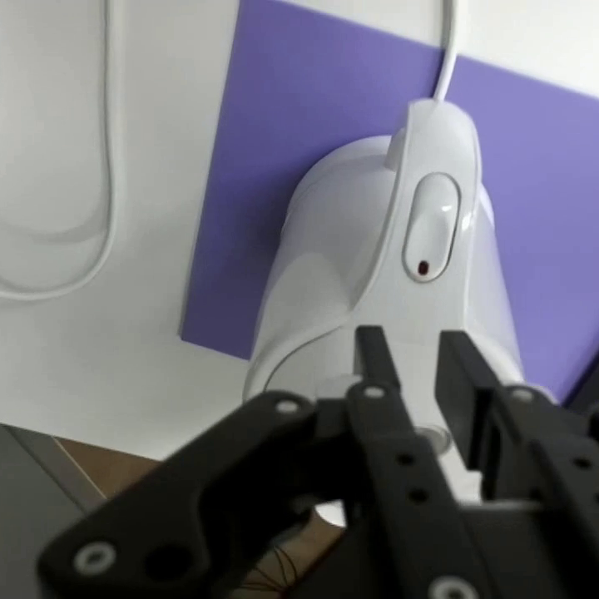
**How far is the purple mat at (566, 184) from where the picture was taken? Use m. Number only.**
0.37

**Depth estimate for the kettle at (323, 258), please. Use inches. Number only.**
11

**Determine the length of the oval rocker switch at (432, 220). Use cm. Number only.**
4

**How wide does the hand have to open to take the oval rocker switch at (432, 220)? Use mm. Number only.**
17

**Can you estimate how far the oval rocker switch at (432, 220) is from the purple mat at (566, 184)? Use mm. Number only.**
197

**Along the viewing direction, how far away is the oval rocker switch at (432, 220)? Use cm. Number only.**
22

